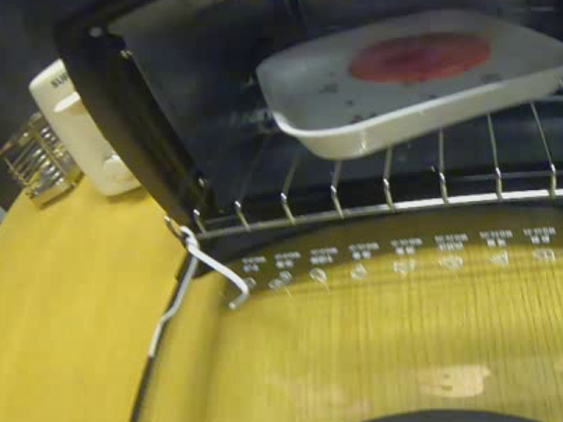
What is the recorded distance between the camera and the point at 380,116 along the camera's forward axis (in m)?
0.190

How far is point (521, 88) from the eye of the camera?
194 millimetres

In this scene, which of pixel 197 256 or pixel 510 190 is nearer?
pixel 510 190

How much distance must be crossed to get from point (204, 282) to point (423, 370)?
0.147 metres

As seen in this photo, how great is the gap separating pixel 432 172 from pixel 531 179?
0.144 feet

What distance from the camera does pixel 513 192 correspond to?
0.177m

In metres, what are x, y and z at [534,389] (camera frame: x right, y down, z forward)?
(0.094, 0.079, 0.140)

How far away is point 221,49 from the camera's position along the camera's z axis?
0.255 metres

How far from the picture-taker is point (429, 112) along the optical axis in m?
0.190

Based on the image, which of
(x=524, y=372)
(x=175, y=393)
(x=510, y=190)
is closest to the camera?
(x=524, y=372)

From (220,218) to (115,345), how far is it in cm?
12.4

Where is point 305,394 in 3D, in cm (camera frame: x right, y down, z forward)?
(0.6, 8.9, 18.2)

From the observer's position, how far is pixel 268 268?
0.245 meters

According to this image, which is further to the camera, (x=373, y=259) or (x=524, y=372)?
(x=373, y=259)

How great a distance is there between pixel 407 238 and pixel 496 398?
108mm

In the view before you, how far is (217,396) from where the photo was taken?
201mm

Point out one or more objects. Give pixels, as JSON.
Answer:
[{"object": "wire rack", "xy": [430, 173]}, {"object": "food", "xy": [440, 57]}]

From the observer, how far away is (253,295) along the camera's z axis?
0.800ft
